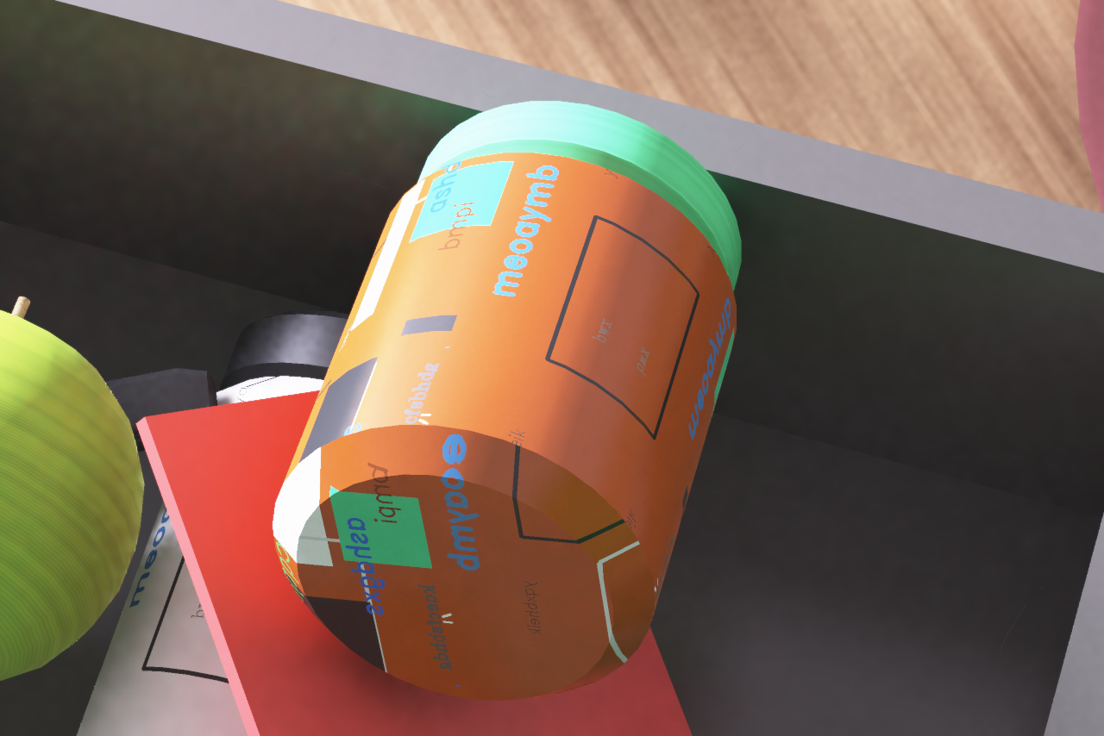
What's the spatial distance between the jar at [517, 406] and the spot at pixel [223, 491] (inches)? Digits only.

2.9

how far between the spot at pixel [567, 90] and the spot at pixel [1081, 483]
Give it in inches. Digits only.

6.0

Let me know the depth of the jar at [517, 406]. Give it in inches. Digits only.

26.8

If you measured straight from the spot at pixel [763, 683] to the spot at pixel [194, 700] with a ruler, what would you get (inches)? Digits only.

5.3

